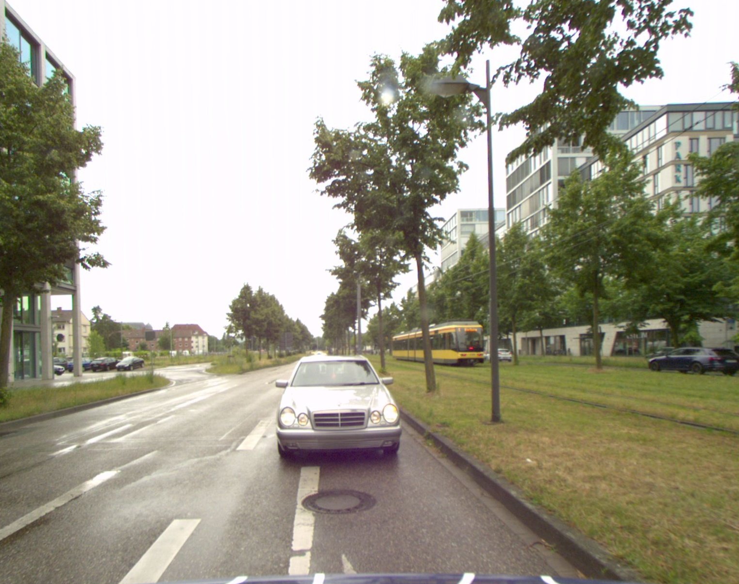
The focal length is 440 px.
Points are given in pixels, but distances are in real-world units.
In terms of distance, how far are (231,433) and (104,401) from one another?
26.8 ft

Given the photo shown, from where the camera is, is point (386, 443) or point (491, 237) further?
point (491, 237)

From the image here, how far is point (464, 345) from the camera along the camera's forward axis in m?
34.3

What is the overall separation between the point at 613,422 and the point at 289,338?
6968 centimetres

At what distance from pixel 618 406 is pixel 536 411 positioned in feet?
7.25

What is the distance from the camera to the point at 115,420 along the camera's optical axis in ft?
34.3

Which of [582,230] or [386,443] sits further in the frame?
[582,230]

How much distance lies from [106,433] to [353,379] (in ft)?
18.7

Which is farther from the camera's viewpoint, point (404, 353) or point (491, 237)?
point (404, 353)

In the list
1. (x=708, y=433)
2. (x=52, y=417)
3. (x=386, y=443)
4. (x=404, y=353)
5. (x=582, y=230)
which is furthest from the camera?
(x=404, y=353)

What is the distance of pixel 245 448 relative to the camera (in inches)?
284

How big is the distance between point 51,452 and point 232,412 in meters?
4.98

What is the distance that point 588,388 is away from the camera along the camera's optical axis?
15.8 metres

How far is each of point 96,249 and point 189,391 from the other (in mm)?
7126

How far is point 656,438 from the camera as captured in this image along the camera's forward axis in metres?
7.74

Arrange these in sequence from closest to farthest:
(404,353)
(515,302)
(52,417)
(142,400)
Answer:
1. (52,417)
2. (142,400)
3. (515,302)
4. (404,353)

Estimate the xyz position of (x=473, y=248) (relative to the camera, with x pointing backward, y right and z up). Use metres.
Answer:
(-44.14, 9.45, 3.88)

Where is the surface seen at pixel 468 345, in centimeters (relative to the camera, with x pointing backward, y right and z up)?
(-3289, 701, -405)

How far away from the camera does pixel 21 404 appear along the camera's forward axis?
13.6 m

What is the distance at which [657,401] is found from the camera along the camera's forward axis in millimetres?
12231

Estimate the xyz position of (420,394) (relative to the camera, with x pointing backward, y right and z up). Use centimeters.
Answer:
(-1403, 157, -331)

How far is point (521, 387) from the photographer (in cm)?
1607

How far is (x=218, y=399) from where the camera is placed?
589 inches
